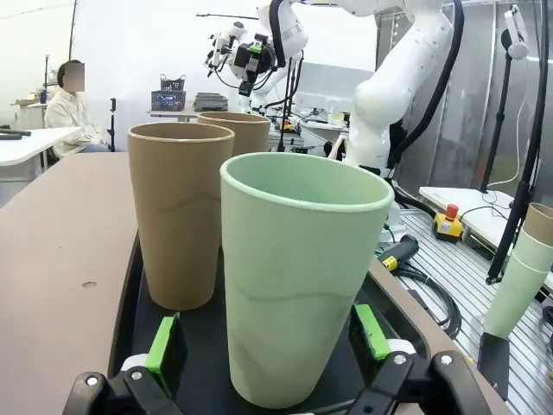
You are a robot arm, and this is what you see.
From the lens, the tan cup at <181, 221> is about 0.230 metres away.
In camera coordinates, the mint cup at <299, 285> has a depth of 0.135 metres.
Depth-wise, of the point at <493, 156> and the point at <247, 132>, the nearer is the point at <247, 132>.
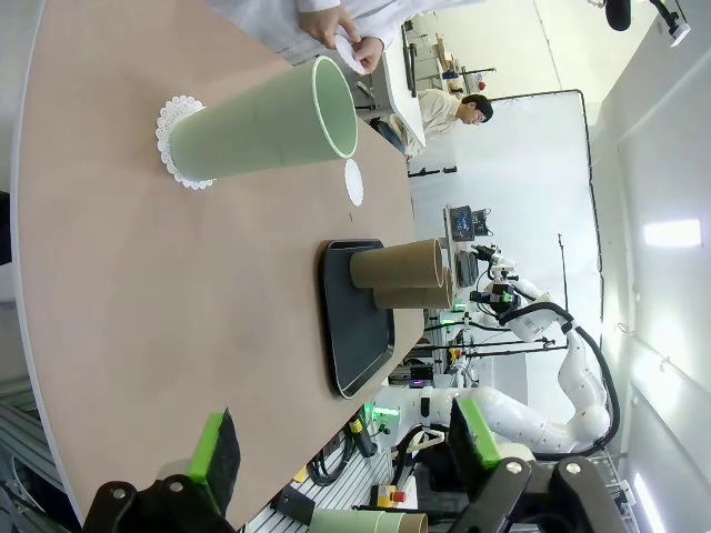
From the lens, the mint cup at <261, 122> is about 0.290 metres away.
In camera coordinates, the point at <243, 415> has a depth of 0.408 metres.
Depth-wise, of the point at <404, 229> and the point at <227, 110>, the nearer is the point at <227, 110>.
